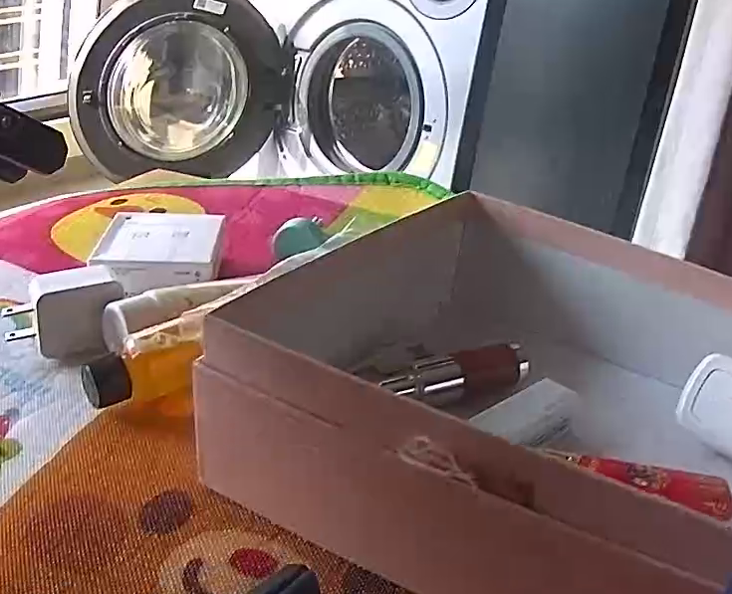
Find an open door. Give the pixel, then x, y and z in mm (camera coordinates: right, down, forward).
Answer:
(272,88), at (-227, -480, 1660)

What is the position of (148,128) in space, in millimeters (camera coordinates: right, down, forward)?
(-516, -398, 1662)

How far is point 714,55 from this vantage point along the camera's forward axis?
104.2 centimetres

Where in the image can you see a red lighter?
(650,481)

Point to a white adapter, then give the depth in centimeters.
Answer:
[536,416], 28.4 centimeters

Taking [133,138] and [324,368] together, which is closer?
[324,368]

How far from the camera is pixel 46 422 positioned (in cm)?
28.4

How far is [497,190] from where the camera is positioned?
139.0 centimetres

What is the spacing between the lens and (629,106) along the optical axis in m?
1.163

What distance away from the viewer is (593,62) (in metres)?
1.186

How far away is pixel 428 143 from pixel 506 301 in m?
1.121

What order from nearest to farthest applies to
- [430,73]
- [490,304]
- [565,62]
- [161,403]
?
[161,403], [490,304], [565,62], [430,73]

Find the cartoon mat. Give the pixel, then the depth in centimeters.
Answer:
[13, 525], 22.8 centimeters

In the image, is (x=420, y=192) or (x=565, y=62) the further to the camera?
(x=565, y=62)

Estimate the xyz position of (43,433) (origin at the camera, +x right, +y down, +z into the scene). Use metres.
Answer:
(-0.133, 0.050, 0.277)

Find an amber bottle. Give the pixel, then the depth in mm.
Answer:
[142,376], 289 mm

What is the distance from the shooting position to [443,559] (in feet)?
0.665

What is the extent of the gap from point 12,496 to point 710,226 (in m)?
1.233

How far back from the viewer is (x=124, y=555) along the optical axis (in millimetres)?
223

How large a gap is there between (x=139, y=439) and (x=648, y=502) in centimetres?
19.4

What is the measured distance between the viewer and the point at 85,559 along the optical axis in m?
0.219

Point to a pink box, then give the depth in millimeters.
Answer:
(511, 525), 185 millimeters

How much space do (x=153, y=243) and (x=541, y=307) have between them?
207 mm
